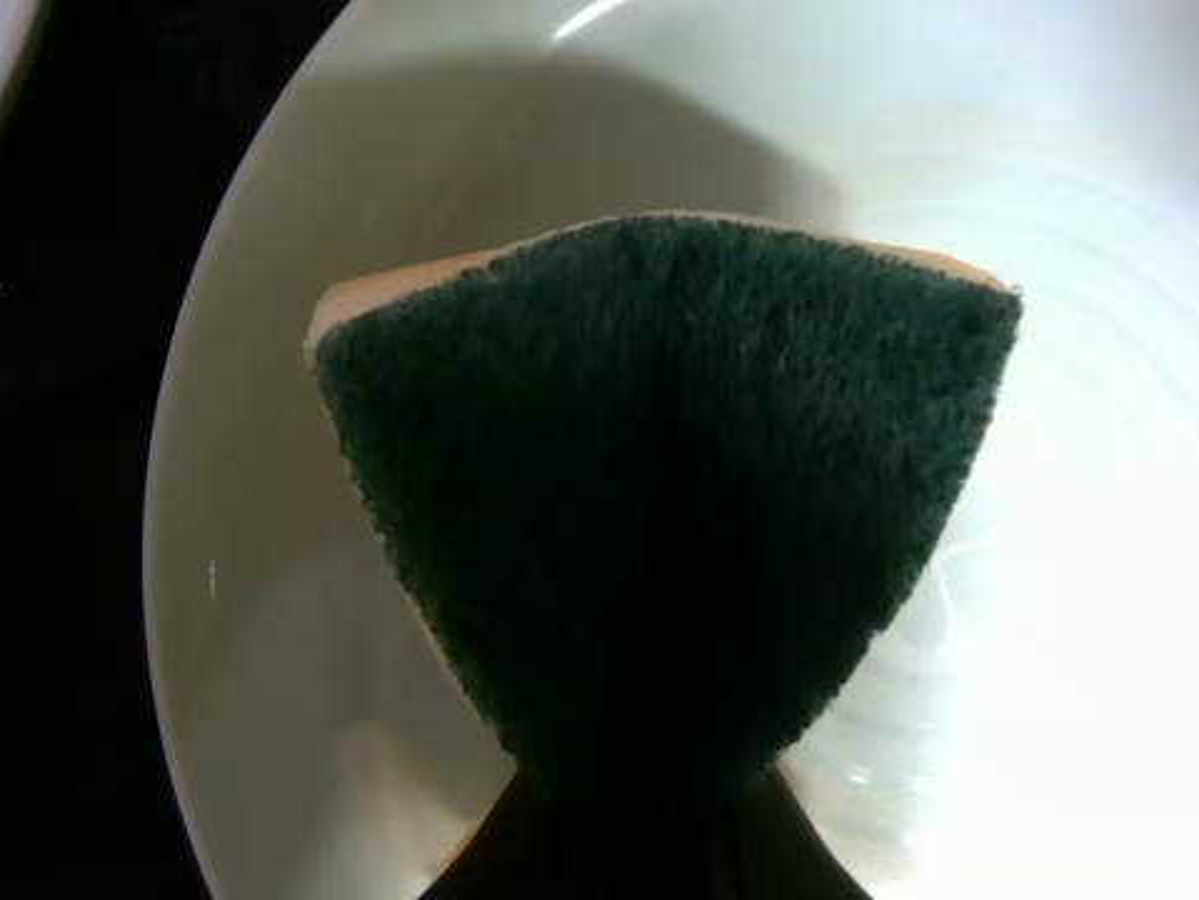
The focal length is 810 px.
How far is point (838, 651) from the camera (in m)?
0.073
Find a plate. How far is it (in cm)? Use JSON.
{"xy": [1127, 723], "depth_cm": 10.9}
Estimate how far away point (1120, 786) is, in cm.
10.9
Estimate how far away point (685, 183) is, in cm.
10.7
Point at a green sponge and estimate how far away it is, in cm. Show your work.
Position in the image: (663, 413)
Edges: (608, 220), (827, 700)
Apparent span = √((827 − 608)² + (700 − 220)²) = 528 px
True span ≈ 4.7 cm
Depth = focal length × true span / apparent span = 810 × 4.7 / 528 = 7.2 cm
